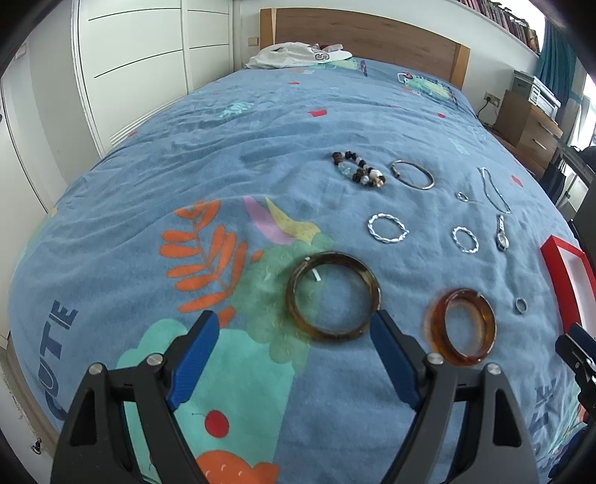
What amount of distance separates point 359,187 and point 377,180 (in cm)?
2.5

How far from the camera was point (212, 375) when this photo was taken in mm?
139

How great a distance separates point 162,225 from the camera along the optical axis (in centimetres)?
20.6

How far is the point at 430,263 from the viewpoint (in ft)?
0.64

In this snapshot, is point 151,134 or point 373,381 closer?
point 373,381

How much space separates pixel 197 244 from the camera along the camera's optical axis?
205 millimetres

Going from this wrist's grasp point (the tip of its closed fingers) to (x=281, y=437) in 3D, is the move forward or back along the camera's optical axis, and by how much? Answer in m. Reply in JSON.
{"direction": "back", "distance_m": 0.020}

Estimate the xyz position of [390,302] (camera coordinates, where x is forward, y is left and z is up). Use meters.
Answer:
(0.174, -0.079, -0.043)

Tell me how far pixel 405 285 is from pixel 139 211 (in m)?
0.31

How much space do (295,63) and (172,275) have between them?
129.7 centimetres

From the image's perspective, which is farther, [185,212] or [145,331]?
[185,212]

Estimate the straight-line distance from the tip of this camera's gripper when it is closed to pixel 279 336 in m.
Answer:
0.04

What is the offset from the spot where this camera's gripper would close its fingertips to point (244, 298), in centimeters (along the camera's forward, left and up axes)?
(4.6, 4.0, -0.3)

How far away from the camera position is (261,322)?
16.4 centimetres

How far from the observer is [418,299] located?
17.4 centimetres

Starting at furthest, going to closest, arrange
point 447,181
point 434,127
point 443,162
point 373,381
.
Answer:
point 434,127
point 443,162
point 447,181
point 373,381

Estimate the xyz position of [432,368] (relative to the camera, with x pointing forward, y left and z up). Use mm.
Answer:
(64, -50, -43)

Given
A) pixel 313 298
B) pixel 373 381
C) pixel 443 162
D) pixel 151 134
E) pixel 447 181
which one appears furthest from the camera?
pixel 151 134

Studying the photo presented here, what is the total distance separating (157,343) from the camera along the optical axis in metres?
0.15

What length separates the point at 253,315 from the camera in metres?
0.17

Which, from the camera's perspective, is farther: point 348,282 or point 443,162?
point 443,162

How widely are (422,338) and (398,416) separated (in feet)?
0.22

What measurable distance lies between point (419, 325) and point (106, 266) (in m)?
0.31

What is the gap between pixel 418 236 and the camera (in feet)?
0.70

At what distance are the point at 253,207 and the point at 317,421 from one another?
7.67 inches

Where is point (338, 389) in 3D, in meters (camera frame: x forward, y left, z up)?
(0.132, -0.029, -0.094)

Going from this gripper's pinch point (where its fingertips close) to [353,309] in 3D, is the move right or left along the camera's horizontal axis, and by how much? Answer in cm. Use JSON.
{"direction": "right", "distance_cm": 4.6}
